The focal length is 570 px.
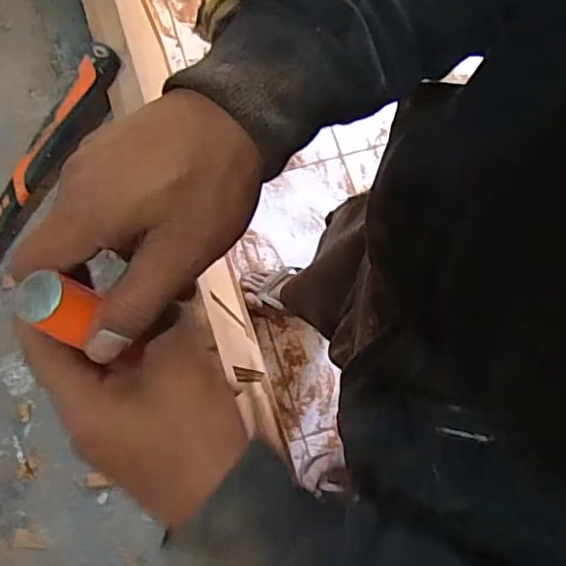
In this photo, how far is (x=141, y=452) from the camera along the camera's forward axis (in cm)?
24.5

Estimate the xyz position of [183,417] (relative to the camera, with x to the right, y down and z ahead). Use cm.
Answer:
(-4.3, 5.7, 24.3)

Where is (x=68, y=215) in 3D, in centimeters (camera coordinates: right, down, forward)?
(-8.5, -2.7, 21.6)

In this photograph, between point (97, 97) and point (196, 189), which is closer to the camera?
point (196, 189)

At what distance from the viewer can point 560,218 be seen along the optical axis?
0.967 feet

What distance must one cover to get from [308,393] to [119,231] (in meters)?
1.16

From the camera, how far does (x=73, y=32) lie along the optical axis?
589mm

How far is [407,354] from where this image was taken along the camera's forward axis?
0.37 meters

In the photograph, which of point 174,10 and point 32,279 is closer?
point 32,279

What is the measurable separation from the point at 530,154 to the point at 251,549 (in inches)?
8.81

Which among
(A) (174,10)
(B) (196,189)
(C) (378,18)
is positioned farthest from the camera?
(A) (174,10)

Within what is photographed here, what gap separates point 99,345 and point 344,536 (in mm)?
136

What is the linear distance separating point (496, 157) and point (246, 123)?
14.6 centimetres

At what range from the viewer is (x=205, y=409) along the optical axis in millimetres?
247

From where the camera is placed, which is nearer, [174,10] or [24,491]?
[24,491]

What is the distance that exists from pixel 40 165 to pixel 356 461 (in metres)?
0.37

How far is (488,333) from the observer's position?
32.4 centimetres

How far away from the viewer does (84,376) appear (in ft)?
0.81

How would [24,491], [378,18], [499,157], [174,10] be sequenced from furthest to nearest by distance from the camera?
[174,10] > [24,491] > [499,157] > [378,18]

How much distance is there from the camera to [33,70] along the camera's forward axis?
22.62 inches

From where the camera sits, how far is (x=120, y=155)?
0.22m

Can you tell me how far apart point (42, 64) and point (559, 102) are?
1.688 feet

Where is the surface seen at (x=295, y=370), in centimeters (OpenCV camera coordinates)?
(2.6, 20.1, 134.1)
